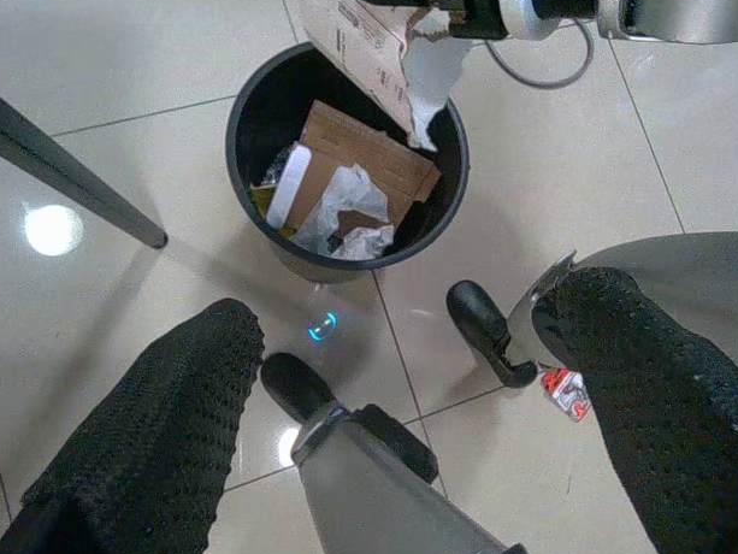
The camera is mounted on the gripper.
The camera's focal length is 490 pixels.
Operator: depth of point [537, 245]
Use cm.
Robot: Seen from the camera, point [537, 245] lies at a depth of 77.7 centimeters.
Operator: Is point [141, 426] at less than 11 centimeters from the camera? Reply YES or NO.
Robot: YES
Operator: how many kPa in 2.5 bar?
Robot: 250 kPa
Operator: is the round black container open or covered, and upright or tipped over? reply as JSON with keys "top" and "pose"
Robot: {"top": "open", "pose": "upright"}
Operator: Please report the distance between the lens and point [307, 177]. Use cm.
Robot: Point [307, 177] is at a depth of 57.5 centimeters.
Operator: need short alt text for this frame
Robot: Overhead view of a round black bin with cardboard and white crumpled material inside, on a glossy tiled floor.
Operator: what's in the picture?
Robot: A wrist-camera view down past dark textured gripper parts to a black bin holding brown cardboard and white scraps, with torn cardboard above it and a red-and-white wrapper on the shiny tiles.
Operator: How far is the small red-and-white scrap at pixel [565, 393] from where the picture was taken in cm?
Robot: Relative to the camera, the small red-and-white scrap at pixel [565, 393] sits at a depth of 73.8 centimeters.
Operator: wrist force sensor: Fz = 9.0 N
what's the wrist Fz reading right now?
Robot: The wrist force sensor reads 9.0 N on Fz.
